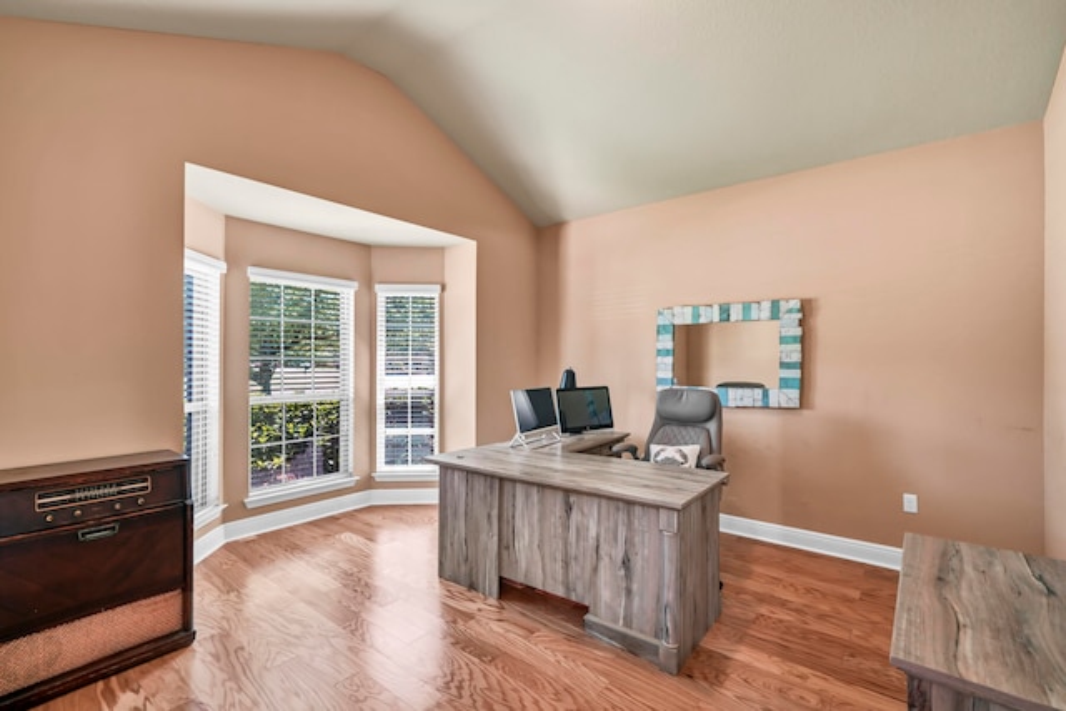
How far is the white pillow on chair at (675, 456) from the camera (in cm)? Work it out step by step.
Edges: (650, 454), (698, 456)
True size ≈ 31.8 cm
Apparent size = √((698 - 650)² + (456 - 454)²) = 48 px
Focal length ≈ 490 px
Depth = focal length × true size / apparent size = 490 × 31.8 / 48 = 324.6 cm
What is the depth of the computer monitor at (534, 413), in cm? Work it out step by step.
Edges: (531, 388), (537, 430)
True size ≈ 28.6 cm
Apparent size = √((537 - 531)² + (430 - 388)²) = 42 px
Depth = focal length × true size / apparent size = 490 × 28.6 / 42 = 333.7 cm
